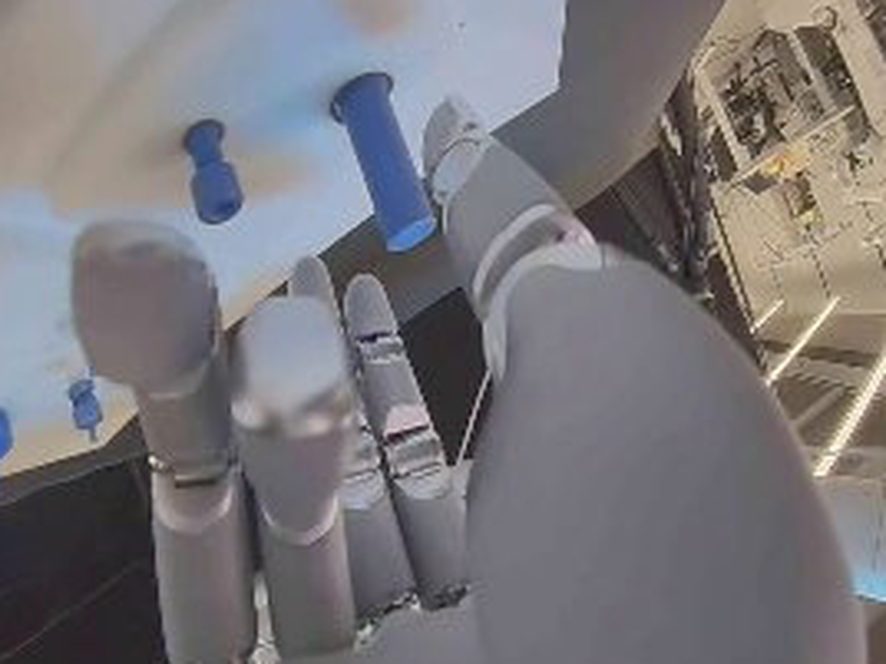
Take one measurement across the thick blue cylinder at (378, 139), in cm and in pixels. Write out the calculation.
Physical span ≈ 4.6 cm
Endpoints: (354, 79), (419, 238)
Apparent span = √((419 − 354)² + (238 − 79)²) = 172 px
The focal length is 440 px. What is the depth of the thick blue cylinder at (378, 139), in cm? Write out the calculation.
Depth = focal length × physical span ÷ apparent span = 440 × 4.6 ÷ 172 = 11.8 cm
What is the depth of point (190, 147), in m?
0.097
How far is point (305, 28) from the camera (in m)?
0.096
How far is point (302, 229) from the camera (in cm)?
19.3
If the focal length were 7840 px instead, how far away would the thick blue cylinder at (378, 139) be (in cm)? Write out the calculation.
Depth = focal length × physical span ÷ apparent span = 7840 × 4.6 ÷ 172 = 209.7 cm
